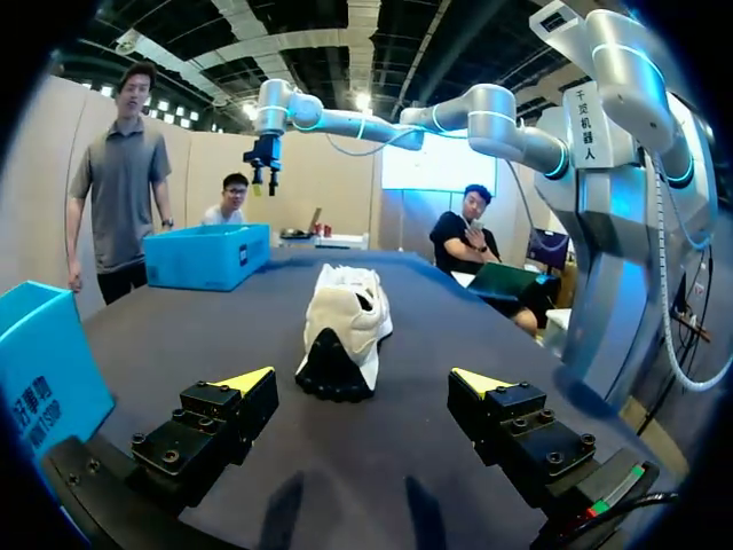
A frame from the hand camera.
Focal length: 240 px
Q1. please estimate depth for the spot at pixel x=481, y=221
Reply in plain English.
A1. The estimated depth of the spot at pixel x=481, y=221 from the camera is 2.265 metres.

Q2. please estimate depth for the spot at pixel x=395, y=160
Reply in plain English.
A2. The estimated depth of the spot at pixel x=395, y=160 from the camera is 2.041 metres.

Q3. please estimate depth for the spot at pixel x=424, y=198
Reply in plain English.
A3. The estimated depth of the spot at pixel x=424, y=198 from the camera is 2.154 metres.

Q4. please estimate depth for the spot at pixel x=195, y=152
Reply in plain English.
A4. The estimated depth of the spot at pixel x=195, y=152 from the camera is 1.843 metres.

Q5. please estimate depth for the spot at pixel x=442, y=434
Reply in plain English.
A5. The estimated depth of the spot at pixel x=442, y=434 from the camera is 0.196 metres.

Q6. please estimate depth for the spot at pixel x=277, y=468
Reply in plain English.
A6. The estimated depth of the spot at pixel x=277, y=468 from the camera is 0.148 metres.

